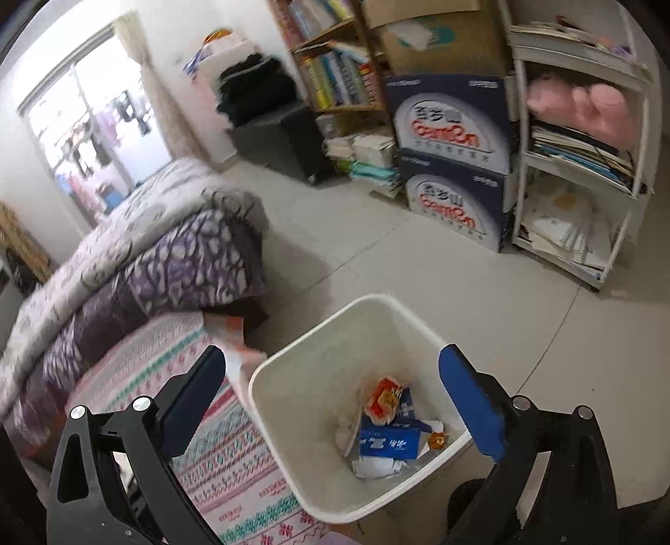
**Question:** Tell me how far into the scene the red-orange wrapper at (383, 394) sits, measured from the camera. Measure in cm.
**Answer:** 42.4 centimeters

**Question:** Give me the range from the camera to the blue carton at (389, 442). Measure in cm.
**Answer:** 38.3 centimeters

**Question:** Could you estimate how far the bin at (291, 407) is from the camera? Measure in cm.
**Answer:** 34.5 centimeters

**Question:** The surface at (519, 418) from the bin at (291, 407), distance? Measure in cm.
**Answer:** 34.6 centimeters

